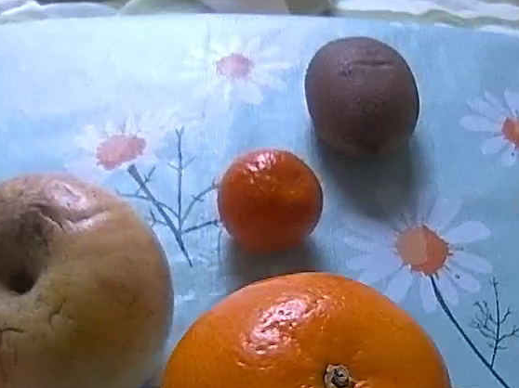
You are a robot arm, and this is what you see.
Question: So that the arms' paths don't cross, which object should the left-hand arm in the image handle, the mandarin located at (270, 202) or the kiwi?
Answer: The mandarin.

Question: In a camera frame with z pointing forward, is the z-offset from the yellowish apple to the mandarin located at (270, 202) positive or negative?
Answer: Positive.

Question: With x increasing rightward, is the step dx from the image centre to the kiwi positive?
Answer: Yes.

Question: Copying the photo's arrangement of the yellowish apple and the mandarin located at (270, 202) onto a shelf, which side would the yellowish apple occupy, right or left?
Answer: Left.

Question: Would it be wrong to say the yellowish apple is in the left half of the picture?
Answer: No.

Question: Which of the mandarin located at (270, 202) or the kiwi sits with a smaller gap to the image's upper border?
Answer: The kiwi.

